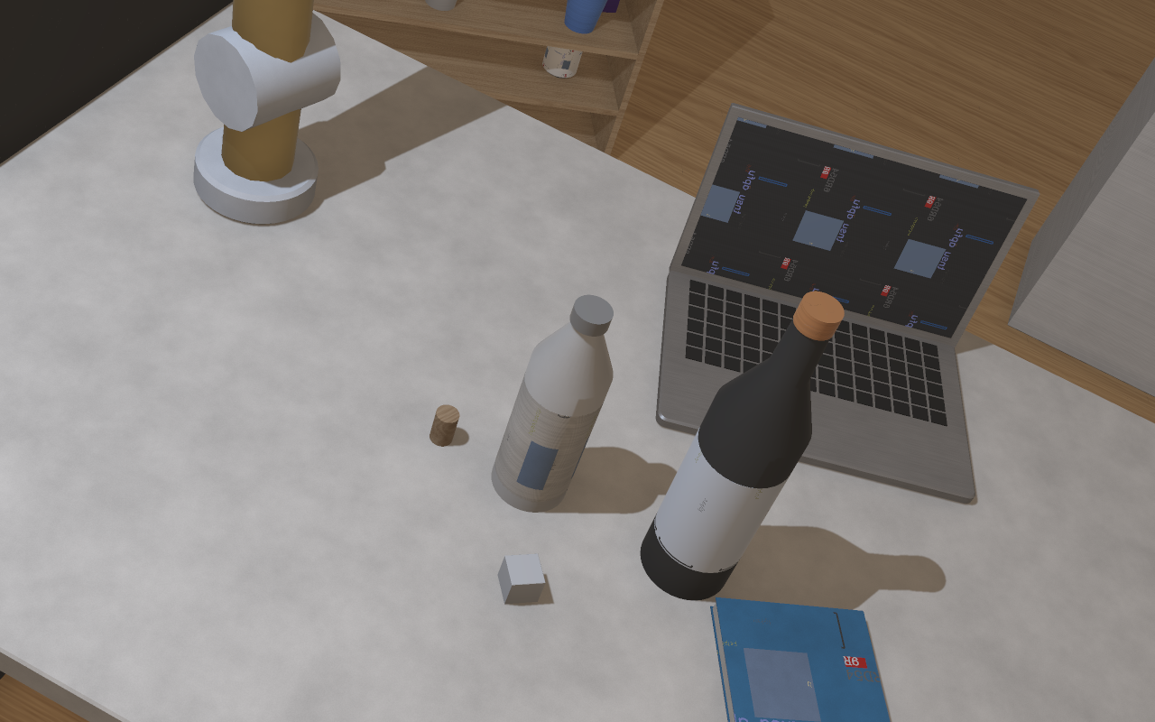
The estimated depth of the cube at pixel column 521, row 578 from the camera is 1.03m.
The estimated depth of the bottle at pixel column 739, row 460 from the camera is 0.97m.
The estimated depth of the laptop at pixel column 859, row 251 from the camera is 1.32m.
